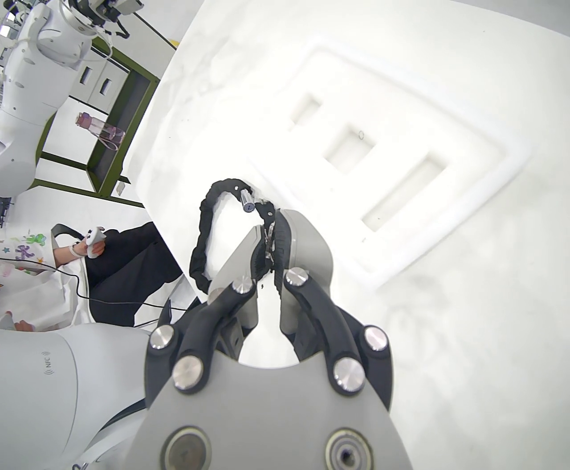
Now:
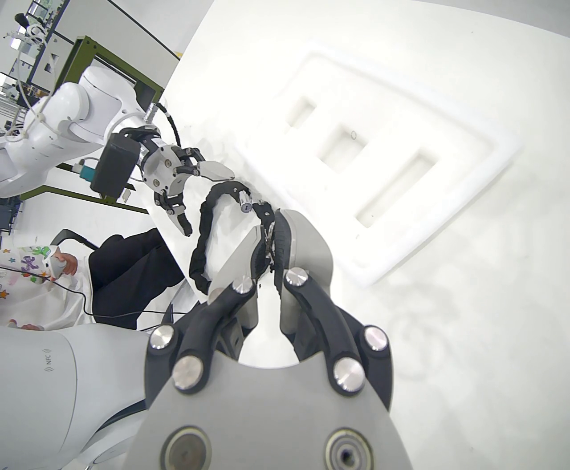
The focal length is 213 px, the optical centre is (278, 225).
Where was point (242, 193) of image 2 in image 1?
[244, 192]
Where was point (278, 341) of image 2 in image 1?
[278, 341]
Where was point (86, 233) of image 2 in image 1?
[80, 228]
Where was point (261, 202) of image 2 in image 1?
[264, 201]
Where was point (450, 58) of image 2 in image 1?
[461, 58]
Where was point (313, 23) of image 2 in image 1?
[318, 15]
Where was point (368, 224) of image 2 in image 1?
[375, 228]
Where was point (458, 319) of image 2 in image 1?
[462, 324]
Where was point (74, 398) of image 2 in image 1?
[75, 400]
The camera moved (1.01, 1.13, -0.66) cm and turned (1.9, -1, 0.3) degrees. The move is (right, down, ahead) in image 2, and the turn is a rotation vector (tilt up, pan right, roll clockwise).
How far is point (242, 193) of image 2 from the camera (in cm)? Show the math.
Match in image 1: (244, 192)
Lens distortion: small
Corrected for the turn = (244, 192) rotated by (-1.9, 1, -0.3) degrees = (248, 199)
Disparity in x = 248 - 242 = 6 px, too small to triangulate
Estimated depth: about 35.3 cm
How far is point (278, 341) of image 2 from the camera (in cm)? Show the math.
Match in image 1: (278, 341)
Lens distortion: small
Corrected for the turn = (278, 341) rotated by (-1.9, 1, -0.3) degrees = (282, 350)
Disparity in y = 350 - 341 = 9 px, too small to triangulate
Estimated depth: about 31.7 cm
